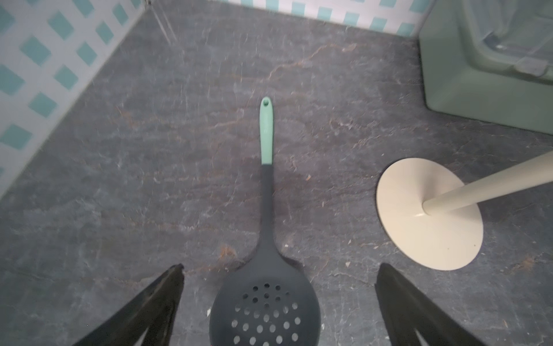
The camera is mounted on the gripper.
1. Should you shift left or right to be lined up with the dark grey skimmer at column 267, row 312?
left
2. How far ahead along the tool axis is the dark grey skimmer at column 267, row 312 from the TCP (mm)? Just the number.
55
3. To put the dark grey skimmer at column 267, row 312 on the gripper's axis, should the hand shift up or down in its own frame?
down
